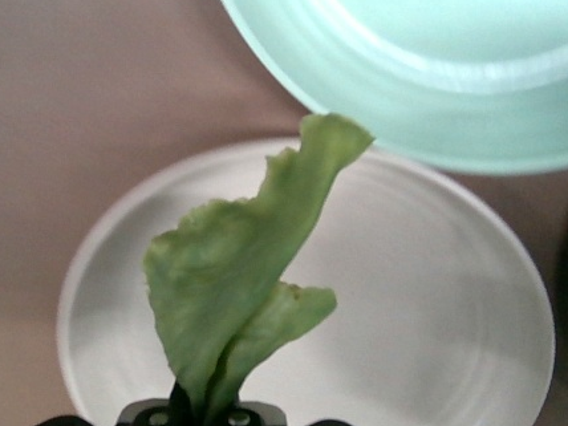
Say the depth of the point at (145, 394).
23.6 centimetres
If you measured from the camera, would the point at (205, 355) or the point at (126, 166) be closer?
The point at (205, 355)
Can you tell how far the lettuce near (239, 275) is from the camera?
12.3 centimetres
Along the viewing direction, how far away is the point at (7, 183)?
20.7 centimetres
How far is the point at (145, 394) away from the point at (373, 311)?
11.2 centimetres
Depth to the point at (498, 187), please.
20.3 centimetres
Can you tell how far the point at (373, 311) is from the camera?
22.0 centimetres
